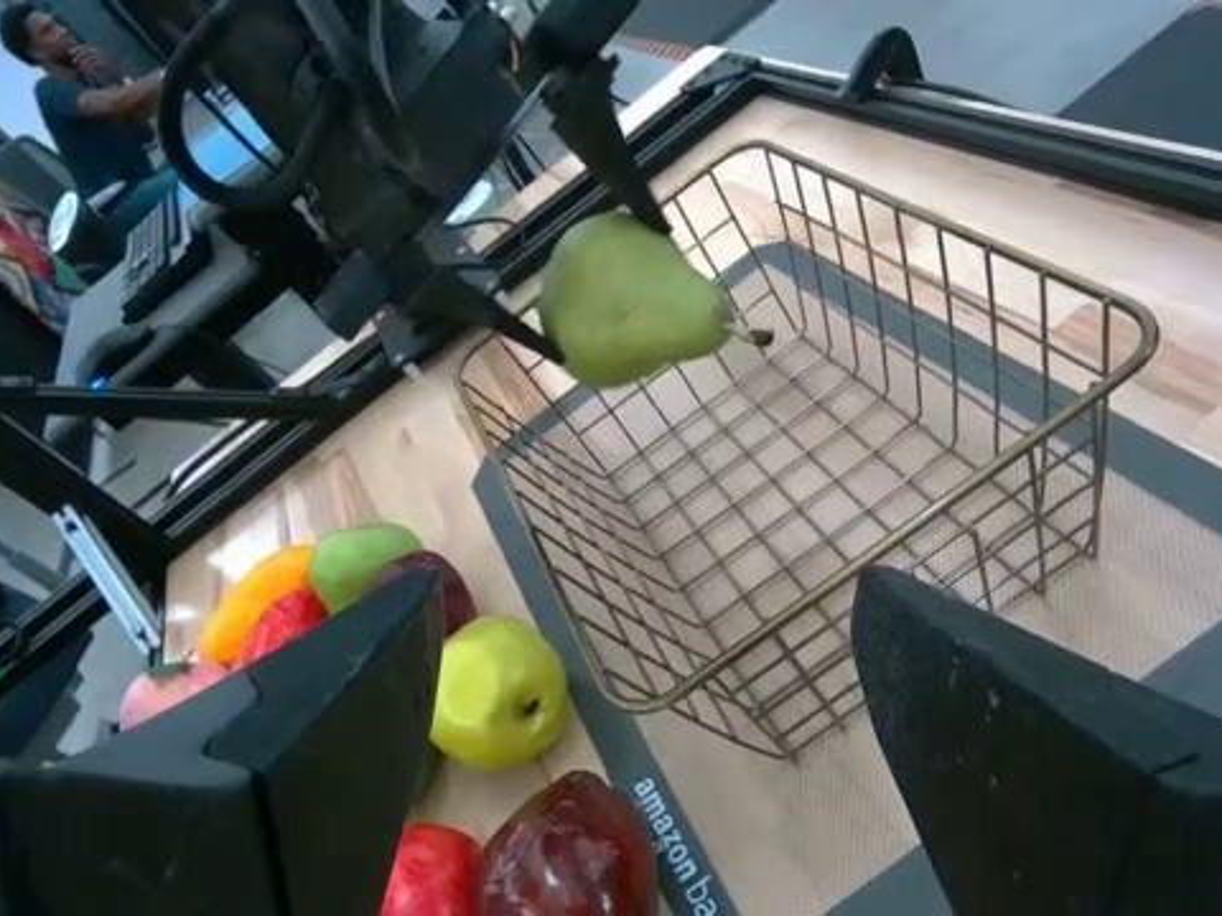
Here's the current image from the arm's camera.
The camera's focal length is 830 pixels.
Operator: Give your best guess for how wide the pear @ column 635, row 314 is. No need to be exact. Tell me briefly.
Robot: 3 inches wide.
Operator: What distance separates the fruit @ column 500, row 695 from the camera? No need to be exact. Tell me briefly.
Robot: About 16 inches from the camera.
